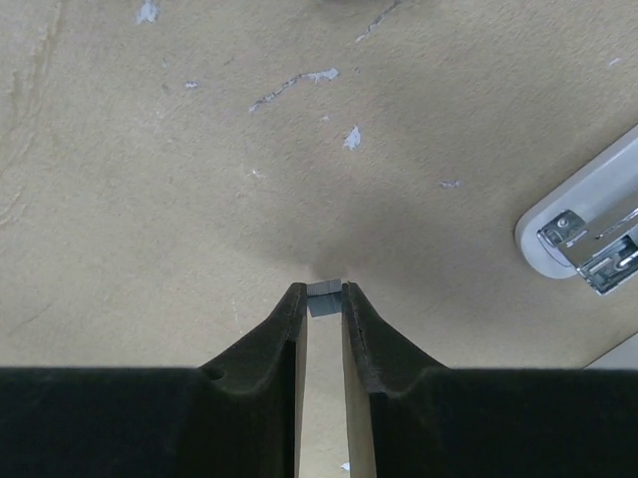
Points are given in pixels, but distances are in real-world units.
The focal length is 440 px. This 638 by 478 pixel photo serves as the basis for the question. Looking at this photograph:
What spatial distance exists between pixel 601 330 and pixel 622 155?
0.078 m

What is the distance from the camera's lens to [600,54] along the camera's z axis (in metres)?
0.127

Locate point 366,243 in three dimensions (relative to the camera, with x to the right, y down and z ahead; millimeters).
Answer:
(17, 2, 159)

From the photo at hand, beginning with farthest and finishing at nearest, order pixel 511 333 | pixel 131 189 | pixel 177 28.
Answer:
pixel 511 333, pixel 131 189, pixel 177 28

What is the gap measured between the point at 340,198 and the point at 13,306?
14.1 centimetres

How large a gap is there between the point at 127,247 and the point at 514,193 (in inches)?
5.53

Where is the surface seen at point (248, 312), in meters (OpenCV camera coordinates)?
(-0.028, 0.029, 0.175)

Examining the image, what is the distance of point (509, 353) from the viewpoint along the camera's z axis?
0.590ft

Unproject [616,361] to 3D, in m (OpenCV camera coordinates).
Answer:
(0.121, 0.050, 0.173)

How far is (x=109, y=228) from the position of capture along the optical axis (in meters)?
0.161

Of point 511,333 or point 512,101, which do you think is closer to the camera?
point 512,101

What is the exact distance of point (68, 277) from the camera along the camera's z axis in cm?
17.1

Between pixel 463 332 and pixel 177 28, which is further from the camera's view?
pixel 463 332

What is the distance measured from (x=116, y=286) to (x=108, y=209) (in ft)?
0.107

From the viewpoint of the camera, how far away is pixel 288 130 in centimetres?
14.2

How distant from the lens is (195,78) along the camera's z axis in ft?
0.445

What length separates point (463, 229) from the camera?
0.155 meters

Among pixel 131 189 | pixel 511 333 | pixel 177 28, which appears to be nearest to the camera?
pixel 177 28

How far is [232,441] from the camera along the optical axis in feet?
0.161

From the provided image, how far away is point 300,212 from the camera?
6.09 inches

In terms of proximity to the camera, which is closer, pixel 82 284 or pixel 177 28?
pixel 177 28

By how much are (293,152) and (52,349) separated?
13.8cm

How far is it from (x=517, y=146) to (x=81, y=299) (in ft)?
0.566
